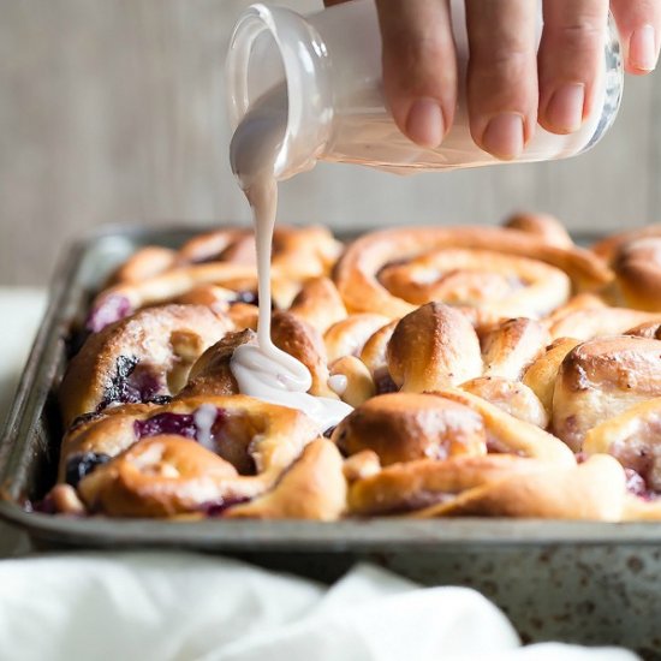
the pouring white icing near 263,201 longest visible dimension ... 7.3 cm
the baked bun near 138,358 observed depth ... 49.7 cm
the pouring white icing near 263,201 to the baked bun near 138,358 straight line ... 6.3 cm
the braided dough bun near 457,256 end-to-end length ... 8.4 cm
